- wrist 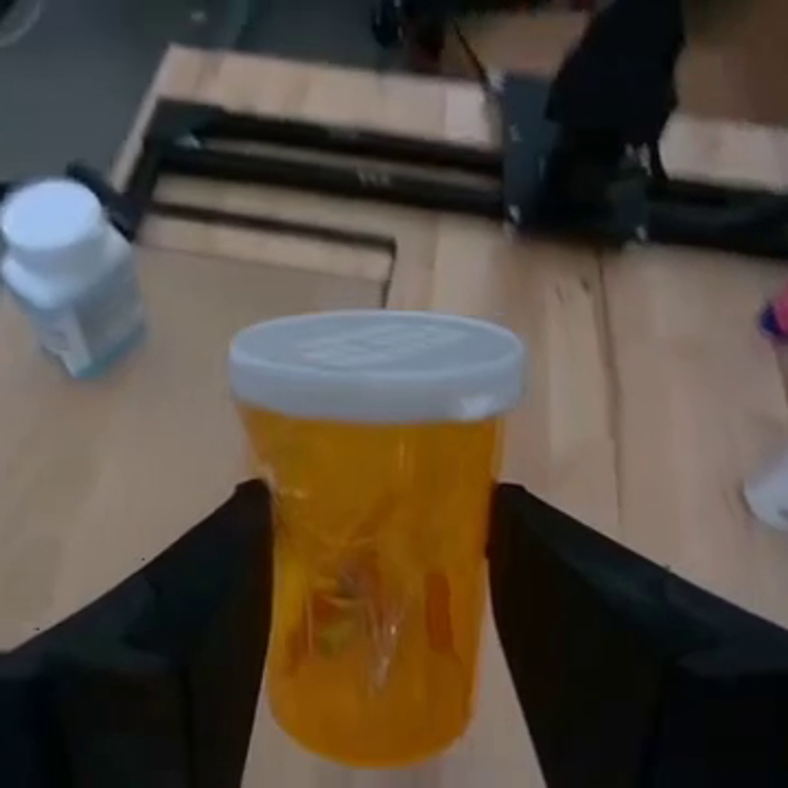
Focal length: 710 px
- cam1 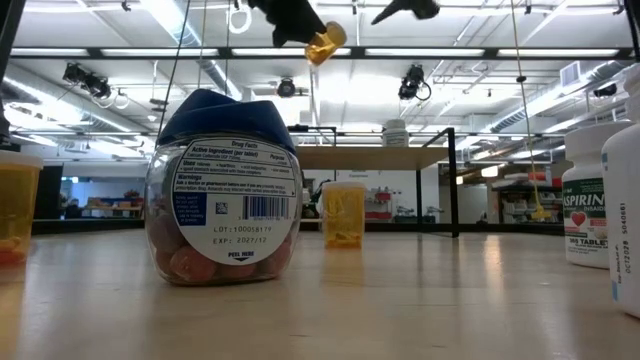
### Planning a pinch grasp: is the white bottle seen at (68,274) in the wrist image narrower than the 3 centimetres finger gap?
No.

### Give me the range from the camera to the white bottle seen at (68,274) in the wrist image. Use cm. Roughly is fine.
About 29 centimetres.

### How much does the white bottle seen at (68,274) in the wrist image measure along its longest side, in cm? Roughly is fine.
About 9 centimetres.

